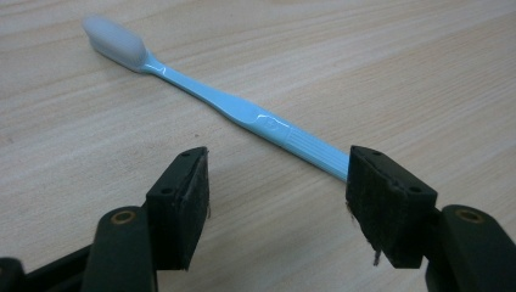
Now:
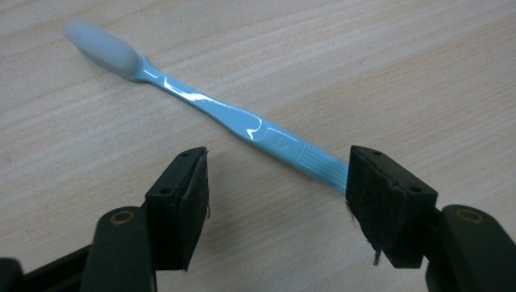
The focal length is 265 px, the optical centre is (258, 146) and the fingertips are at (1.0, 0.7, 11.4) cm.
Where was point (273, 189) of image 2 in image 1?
[265, 169]
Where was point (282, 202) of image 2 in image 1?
[275, 182]
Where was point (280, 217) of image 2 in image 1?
[273, 196]
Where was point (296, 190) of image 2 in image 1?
[287, 171]
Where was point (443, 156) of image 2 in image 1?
[411, 143]
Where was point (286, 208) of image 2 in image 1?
[278, 188]
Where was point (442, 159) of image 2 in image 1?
[411, 146]
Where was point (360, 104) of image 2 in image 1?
[337, 97]
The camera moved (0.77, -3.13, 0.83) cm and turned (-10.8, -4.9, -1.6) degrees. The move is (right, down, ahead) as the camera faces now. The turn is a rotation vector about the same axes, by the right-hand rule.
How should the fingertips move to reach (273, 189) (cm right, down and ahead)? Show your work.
Match in image 1: (265, 169)
Lens distortion: small
Without the rotation = (265, 169) rotated by (10.8, 4.9, 1.6) degrees = (288, 119)
Shift in y = 119 - 189 = -70 px
Pixels from centre = 119 - 146 = -27 px
Depth = (focal length × move down - pixels from centre × move ahead) / shift = (265 × (-3.13) - (-27) × 0.83) / (-70) = (-829.45 - (-22.41)) / (-70) = -807.04 / (-70) = 11.5 cm
Right of the camera = (x - centre x) × depth / focal length = (273 - 258) × 11.5 / 265 = 0.7 cm
Down from the camera = (y - centre y) × depth / focal length = (189 - 146) × 11.5 / 265 = 1.9 cm
Offset = (right, down, depth) - fingertips = (0.7, 1.9, 11.5) - (1.0, 0.7, 11.4) = (-0.3, 1.2, 0.1) cm
Would closing now pinch that exact spot? maybe
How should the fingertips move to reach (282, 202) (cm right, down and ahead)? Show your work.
Match in image 1: (275, 182)
Lens distortion: small
Without the rotation = (275, 182) rotated by (10.8, 4.9, 1.6) degrees = (297, 133)
Shift in y = 133 - 202 = -69 px
Pixels from centre = 133 - 146 = -13 px
Depth = (focal length × move down - pixels from centre × move ahead) / shift = (265 × (-3.13) - (-13) × 0.83) / (-69) = (-829.45 - (-10.79)) / (-69) = -818.66 / (-69) = 11.9 cm
Right of the camera = (x - centre x) × depth / focal length = (282 - 258) × 11.9 / 265 = 1.1 cm
Down from the camera = (y - centre y) × depth / focal length = (202 - 146) × 11.9 / 265 = 2.5 cm
Offset = (right, down, depth) - fingertips = (1.1, 2.5, 11.9) - (1.0, 0.7, 11.4) = (0.1, 1.8, 0.5) cm
Would closing now pinch that exact spot? no
